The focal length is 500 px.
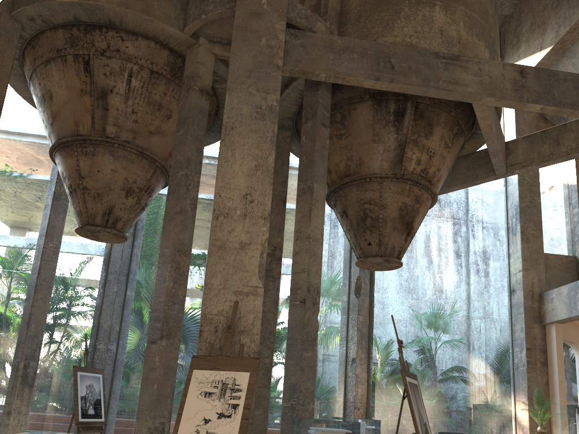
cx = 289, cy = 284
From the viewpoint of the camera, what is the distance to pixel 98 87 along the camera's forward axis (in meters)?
7.43

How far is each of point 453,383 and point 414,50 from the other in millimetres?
47605

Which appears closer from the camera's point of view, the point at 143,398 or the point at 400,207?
the point at 143,398

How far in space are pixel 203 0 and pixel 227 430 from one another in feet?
20.1

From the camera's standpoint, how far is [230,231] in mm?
5343

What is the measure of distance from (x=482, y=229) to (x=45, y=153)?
43.3m

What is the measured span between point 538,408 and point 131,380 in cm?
3348

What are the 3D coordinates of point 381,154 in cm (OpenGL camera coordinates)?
(149, 211, -807)

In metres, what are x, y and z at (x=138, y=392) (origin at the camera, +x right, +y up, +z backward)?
(-11.32, -8.11, -37.20)

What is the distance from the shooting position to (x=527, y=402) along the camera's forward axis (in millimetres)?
10773

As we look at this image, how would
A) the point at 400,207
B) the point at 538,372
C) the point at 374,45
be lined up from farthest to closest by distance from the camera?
the point at 538,372 → the point at 400,207 → the point at 374,45

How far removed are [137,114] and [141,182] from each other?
3.39 ft

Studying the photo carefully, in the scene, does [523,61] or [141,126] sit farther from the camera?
[523,61]

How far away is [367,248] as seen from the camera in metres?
8.46

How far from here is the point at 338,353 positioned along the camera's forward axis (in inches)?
1843

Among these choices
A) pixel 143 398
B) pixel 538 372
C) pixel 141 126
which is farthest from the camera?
pixel 538 372

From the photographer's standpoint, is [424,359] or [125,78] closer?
[125,78]

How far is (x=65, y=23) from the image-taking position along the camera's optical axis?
23.8 feet

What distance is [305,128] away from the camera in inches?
296

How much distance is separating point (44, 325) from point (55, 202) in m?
2.38

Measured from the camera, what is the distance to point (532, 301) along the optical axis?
1132 centimetres

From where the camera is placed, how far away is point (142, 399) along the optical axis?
20.7ft

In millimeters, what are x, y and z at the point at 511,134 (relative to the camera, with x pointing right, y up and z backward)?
(5596, 3783, -12529)
